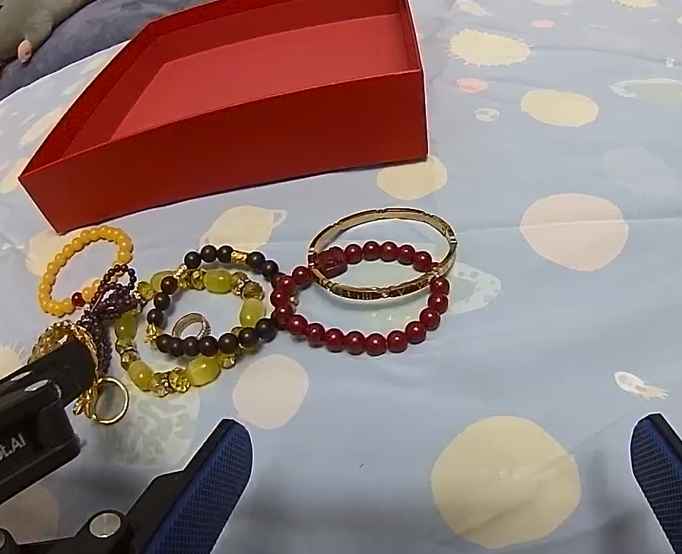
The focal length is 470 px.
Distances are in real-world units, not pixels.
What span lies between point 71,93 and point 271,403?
485 millimetres

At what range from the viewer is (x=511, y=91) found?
0.865 feet

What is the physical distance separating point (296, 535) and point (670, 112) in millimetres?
302

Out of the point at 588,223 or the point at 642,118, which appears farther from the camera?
the point at 642,118

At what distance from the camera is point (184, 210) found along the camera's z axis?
249 millimetres

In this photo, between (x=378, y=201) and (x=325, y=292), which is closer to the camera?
(x=325, y=292)

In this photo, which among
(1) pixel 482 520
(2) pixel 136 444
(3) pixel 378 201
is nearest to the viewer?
(1) pixel 482 520

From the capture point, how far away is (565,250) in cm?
17.9

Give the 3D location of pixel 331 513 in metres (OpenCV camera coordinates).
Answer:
(-0.006, 0.074, 0.136)

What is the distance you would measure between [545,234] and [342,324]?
9.4cm

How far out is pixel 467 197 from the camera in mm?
211

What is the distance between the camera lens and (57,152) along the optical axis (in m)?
0.27

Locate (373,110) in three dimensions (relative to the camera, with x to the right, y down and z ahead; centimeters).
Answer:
(1.3, -7.7, 21.0)

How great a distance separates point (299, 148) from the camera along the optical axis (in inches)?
8.95

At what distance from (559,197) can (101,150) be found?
0.763ft

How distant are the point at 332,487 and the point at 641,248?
157mm

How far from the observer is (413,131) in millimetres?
219

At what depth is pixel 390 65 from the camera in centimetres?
31.0

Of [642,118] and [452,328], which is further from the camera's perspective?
[642,118]

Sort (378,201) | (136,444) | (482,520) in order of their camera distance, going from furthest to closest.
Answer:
(378,201) > (136,444) > (482,520)

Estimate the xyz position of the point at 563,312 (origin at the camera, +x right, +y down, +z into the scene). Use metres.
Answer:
(0.082, 0.013, 0.162)

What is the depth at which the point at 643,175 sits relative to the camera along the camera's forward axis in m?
0.20

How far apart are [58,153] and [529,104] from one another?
11.97 inches
